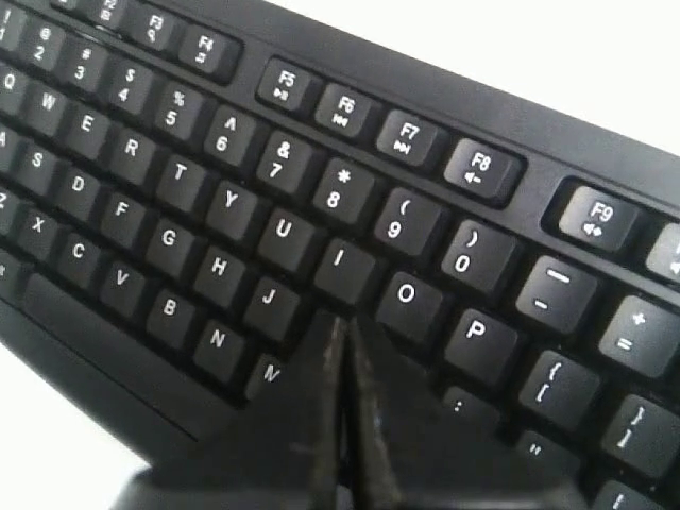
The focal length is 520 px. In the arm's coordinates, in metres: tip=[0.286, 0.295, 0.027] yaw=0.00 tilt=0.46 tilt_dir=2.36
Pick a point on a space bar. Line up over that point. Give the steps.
Space bar: at (142, 372)
Where the gripper would land: (367, 359)
Gap right in the image ≈ -0.073 m
Gap up in the image ≈ -0.012 m
Image right, in the arm's axes = (cos(yaw), sin(yaw)) = (cos(0.00), sin(0.00)) = (1.000, 0.000)
Image up, in the arm's axes = (-sin(yaw), cos(yaw)) = (0.000, 1.000)
Move = gap right × image right + gap up × image up = -0.073 × (1.000, 0.000) + (-0.012) × (0.000, 1.000) = (-0.073, -0.012) m
Goal = tip + move = (0.286, 0.295) + (-0.073, -0.012) = (0.213, 0.283) m
Distance to move = √((-0.073)² + (-0.012)²) = 0.074 m
Lined up before the move (within 0.02 m)? 0.074 ≥ 0.02, so no
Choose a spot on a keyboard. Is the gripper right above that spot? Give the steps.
Keyboard: at (220, 177)
Where the gripper would land: (367, 359)
Gap right in the image ≈ -0.047 m
Gap up in the image ≈ 0.048 m
Image right, in the arm's axes = (cos(yaw), sin(yaw)) = (cos(0.00), sin(0.00)) = (1.000, 0.000)
Image up, in the arm's axes = (-sin(yaw), cos(yaw)) = (0.000, 1.000)
Move = gap right × image right + gap up × image up = -0.047 × (1.000, 0.000) + 0.048 × (0.000, 1.000) = (-0.047, 0.048) m
Goal = tip + move = (0.286, 0.295) + (-0.047, 0.048) = (0.239, 0.343) m
Distance to move = √((-0.047)² + 0.048²) = 0.067 m
Lined up (within 0.02 m)? 0.067 ≥ 0.02, so no
